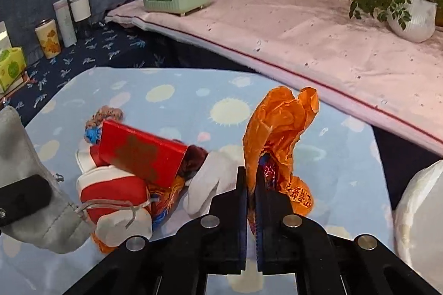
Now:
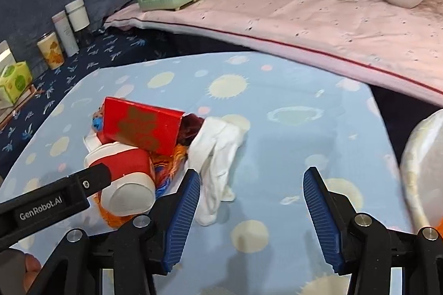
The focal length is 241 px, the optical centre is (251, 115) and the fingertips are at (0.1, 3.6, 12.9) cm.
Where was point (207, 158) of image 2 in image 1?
[207, 197]
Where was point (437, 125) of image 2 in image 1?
[435, 176]
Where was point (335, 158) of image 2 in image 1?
[334, 206]
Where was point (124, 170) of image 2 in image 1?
[120, 201]
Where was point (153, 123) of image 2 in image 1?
[154, 154]
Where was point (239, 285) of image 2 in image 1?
out of view
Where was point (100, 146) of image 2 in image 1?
[94, 169]
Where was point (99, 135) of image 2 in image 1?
[93, 153]
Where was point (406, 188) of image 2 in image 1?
[399, 240]
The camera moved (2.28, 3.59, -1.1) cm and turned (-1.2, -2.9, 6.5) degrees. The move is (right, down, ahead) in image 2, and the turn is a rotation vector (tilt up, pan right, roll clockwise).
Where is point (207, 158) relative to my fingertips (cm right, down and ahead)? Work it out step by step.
Match in image 1: (207, 197)
Lens distortion: too large to triangulate
Estimated depth ≈ 24.2 cm
Right of the camera ≈ -4.6 cm
Down from the camera ≈ 4.4 cm
From the fingertips = (right, down, depth) − fingertips = (-4.6, 4.4, 24.2) − (0.1, 3.6, 12.9) = (-4.7, 0.8, 11.3) cm
Between the fingers? no
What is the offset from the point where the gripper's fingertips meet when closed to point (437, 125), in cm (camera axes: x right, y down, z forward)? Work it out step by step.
Match in image 1: (435, 176)
Lens distortion: too large to triangulate
Estimated depth ≈ 24.4 cm
Right of the camera ≈ 24.3 cm
Down from the camera ≈ 1.2 cm
From the fingertips = (right, down, depth) − fingertips = (24.3, 1.2, 24.4) − (0.1, 3.6, 12.9) = (24.2, -2.4, 11.5) cm
Between the fingers? no
